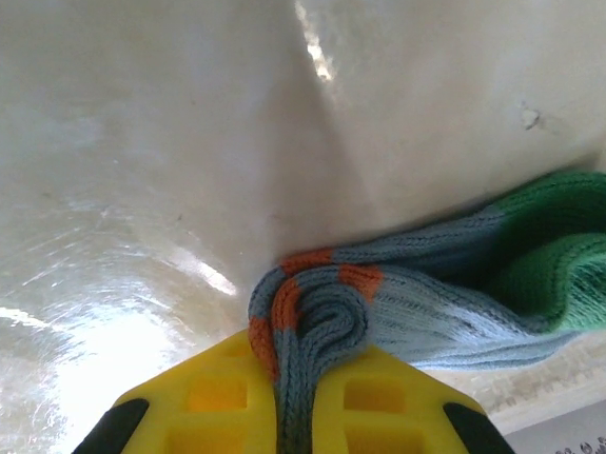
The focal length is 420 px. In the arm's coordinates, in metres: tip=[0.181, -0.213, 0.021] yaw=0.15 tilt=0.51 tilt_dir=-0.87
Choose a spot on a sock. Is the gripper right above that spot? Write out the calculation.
Sock: pixel (493, 288)
Where the gripper would land: (282, 313)
Error right in the image ≈ 0.047 m
Error up in the image ≈ 0.009 m
Image right, in the arm's axes = (cos(yaw), sin(yaw)) = (cos(0.15), sin(0.15)) = (0.989, 0.149)
Image up, in the arm's axes = (-sin(yaw), cos(yaw)) = (-0.149, 0.989)
Move = error right · image right + error up · image up = 0.047 · (0.989, 0.149) + 0.009 · (-0.149, 0.989) = (0.045, 0.016) m
Goal = tip + move = (0.181, -0.213) + (0.045, 0.016) = (0.226, -0.197) m
Length of the move = √(0.045² + 0.016²) = 0.048 m
Lined up (within 0.02 m)? 0.048 ≥ 0.02, so no
